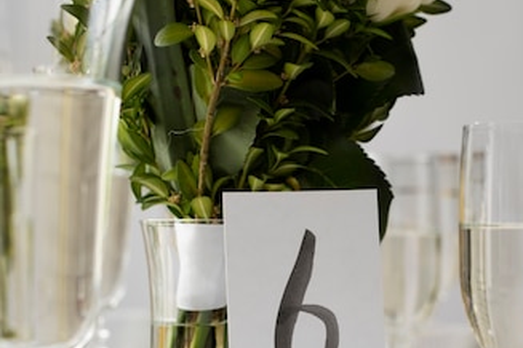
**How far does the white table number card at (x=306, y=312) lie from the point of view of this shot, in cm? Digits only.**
118.7

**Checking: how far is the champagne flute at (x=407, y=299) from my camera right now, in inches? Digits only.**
63.4

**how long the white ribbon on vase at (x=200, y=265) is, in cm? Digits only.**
5.2

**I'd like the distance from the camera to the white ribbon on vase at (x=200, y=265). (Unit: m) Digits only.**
1.190

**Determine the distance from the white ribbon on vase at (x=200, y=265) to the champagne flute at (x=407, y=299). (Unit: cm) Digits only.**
44.1

